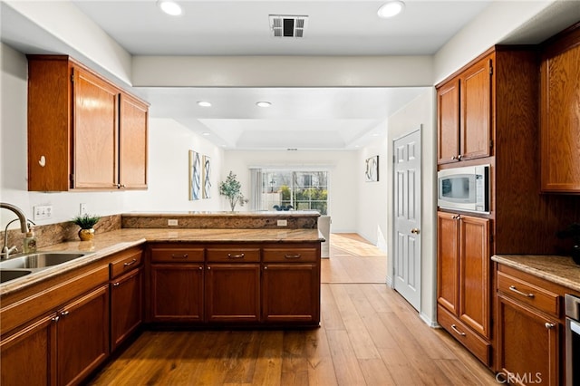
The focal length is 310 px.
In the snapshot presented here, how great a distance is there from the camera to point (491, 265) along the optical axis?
7.25ft

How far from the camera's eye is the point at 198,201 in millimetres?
6328

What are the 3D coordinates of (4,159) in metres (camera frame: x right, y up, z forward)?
(-1.93, 0.22, 2.08)

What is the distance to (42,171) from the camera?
224 centimetres

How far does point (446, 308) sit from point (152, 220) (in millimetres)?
3147

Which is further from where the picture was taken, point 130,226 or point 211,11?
point 130,226

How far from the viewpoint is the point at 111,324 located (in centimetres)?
233

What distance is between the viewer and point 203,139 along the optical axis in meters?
6.74

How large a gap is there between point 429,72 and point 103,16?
113 inches

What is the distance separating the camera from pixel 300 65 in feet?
9.78

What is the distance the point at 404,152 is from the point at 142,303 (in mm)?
3238

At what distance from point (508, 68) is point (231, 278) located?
2.75 meters

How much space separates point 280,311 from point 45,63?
107 inches

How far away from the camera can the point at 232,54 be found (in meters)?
2.97

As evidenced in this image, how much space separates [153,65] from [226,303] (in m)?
2.39

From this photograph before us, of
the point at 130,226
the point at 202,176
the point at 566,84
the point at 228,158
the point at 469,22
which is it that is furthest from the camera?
the point at 228,158

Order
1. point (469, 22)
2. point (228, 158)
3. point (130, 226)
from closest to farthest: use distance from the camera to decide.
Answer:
point (469, 22) → point (130, 226) → point (228, 158)

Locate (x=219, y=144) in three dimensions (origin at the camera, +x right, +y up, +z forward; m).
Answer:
(-1.76, 1.21, 7.72)

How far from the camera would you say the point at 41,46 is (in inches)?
83.4

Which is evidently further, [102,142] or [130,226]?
[130,226]

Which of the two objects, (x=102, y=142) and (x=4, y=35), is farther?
(x=102, y=142)

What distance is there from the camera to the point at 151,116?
159 inches

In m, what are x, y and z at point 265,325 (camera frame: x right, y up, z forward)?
(-0.23, -1.24, 2.88)
